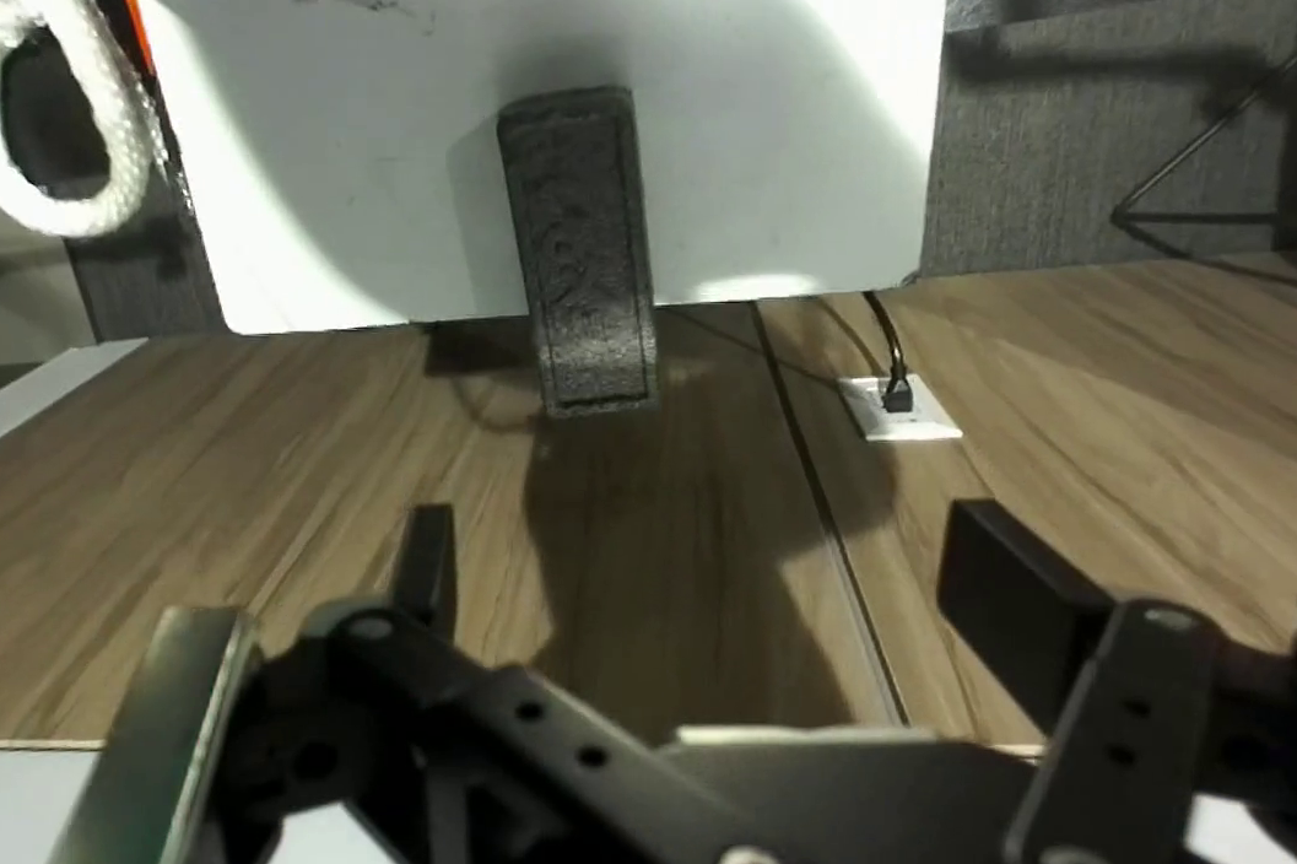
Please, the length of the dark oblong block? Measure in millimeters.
Around 123 mm.
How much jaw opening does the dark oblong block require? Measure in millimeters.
Around 48 mm.
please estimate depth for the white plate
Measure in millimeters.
Around 350 mm.
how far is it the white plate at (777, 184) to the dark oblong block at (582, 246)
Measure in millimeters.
Around 82 mm.
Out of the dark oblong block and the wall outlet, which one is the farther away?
The wall outlet.
